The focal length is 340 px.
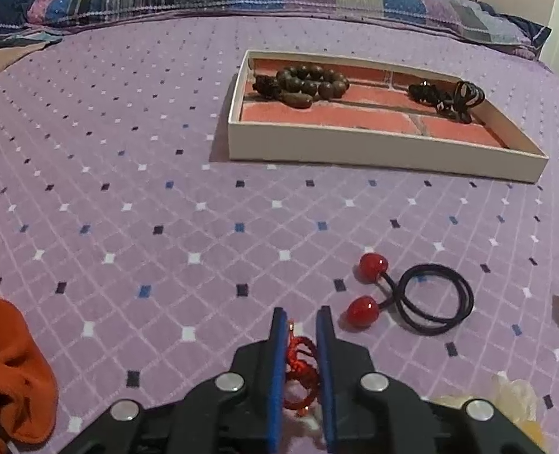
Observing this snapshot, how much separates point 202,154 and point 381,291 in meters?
0.189

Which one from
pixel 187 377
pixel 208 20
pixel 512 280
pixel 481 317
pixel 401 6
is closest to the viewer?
pixel 187 377

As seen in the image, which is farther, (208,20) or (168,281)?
(208,20)

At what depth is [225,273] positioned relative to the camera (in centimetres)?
19.3

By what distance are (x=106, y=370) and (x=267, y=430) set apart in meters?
0.117

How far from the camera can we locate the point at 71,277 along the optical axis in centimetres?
17.8

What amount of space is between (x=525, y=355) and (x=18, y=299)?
304 mm

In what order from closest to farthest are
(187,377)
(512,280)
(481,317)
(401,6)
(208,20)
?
1. (187,377)
2. (481,317)
3. (512,280)
4. (208,20)
5. (401,6)

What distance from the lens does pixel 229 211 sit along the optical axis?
235mm

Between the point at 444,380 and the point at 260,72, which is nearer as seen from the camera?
the point at 444,380

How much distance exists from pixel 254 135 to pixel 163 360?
0.187 m

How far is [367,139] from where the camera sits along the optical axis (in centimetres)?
27.4

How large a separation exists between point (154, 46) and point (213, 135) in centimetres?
42.1

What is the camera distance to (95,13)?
795 mm

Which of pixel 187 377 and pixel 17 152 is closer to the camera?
pixel 187 377

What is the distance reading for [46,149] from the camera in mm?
287

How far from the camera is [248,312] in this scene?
0.174m

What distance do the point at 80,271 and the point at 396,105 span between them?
0.397 meters

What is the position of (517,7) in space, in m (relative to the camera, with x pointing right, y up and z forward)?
(1.122, 1.059, 1.093)

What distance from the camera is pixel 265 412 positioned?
67 millimetres

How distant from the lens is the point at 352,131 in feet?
0.880

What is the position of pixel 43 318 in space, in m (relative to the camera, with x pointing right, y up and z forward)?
(-0.133, -0.050, 0.155)

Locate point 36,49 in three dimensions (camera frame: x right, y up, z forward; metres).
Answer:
(-0.630, 0.446, 0.626)
